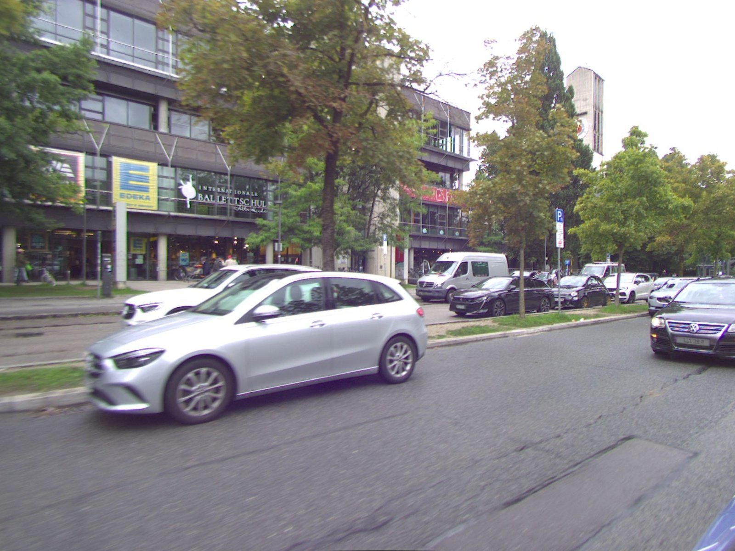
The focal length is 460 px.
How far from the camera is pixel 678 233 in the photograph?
874 inches

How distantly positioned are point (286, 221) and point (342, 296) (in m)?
19.4

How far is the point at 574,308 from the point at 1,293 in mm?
22176

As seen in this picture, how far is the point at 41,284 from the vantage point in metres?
22.3

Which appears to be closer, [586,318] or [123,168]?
[586,318]

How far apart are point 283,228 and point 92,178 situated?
1176 centimetres

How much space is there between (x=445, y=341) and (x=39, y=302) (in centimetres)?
1481

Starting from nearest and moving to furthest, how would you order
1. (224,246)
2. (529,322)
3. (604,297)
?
(529,322) → (604,297) → (224,246)

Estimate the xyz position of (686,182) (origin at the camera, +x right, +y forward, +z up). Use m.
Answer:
(14.88, 20.70, 4.16)

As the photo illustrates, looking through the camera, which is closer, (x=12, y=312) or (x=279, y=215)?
(x=12, y=312)

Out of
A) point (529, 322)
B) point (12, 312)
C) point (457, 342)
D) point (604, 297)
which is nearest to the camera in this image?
point (457, 342)

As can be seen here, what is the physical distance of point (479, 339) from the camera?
34.9 feet

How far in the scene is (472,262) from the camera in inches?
923

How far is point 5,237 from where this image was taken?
1007 inches

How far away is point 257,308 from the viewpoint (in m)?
5.26

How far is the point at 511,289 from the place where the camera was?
15491mm

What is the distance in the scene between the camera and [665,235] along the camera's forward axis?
2110cm

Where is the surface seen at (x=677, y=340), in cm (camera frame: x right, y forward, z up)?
(544, 781, -111)

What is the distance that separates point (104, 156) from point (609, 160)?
27.5 meters

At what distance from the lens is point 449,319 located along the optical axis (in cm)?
1449

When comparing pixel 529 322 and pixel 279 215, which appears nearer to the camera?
pixel 529 322

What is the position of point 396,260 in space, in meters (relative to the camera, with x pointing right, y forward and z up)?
(2.18, 33.49, 1.05)

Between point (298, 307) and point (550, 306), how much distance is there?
13011mm
